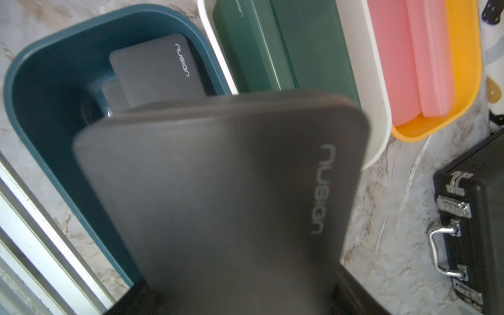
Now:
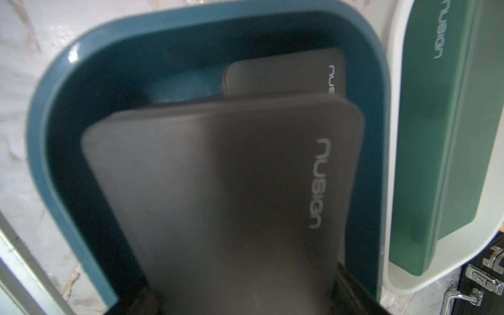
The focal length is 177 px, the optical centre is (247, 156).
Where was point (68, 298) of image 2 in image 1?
[66, 233]
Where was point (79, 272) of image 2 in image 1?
[70, 214]
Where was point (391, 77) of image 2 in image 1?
[209, 36]
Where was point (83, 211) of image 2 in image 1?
[40, 141]
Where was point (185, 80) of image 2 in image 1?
[105, 75]
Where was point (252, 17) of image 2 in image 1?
[98, 26]
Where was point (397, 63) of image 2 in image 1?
[209, 27]
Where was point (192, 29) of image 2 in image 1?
[70, 39]
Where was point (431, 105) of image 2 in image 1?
[253, 47]
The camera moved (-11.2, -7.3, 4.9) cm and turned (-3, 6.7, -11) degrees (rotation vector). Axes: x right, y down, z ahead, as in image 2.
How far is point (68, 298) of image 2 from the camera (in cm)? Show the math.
Match in image 1: (66, 233)
Lens distortion: small, but non-square pixels can throw off triangulation
Depth by eye ~ 13.7 cm
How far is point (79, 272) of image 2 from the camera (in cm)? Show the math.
Match in image 1: (70, 214)
Lens distortion: small, but non-square pixels can throw off triangulation
Depth by eye ~ 13.5 cm
